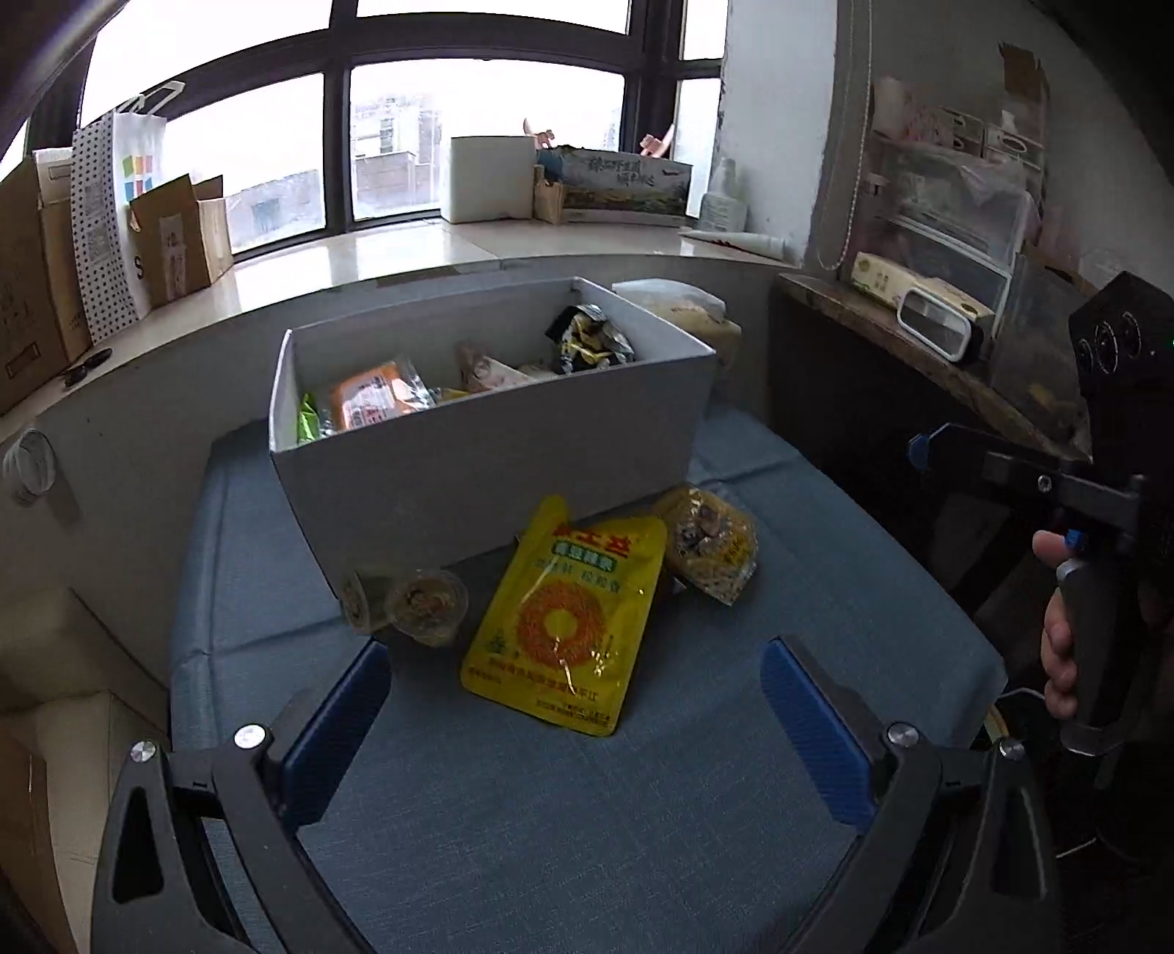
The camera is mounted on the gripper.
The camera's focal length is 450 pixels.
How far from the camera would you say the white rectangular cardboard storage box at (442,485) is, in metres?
0.246 metres

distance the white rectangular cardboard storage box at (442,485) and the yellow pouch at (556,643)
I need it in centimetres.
10.8 centimetres

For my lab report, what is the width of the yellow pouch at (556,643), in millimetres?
84 millimetres

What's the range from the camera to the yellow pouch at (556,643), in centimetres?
23.2 centimetres

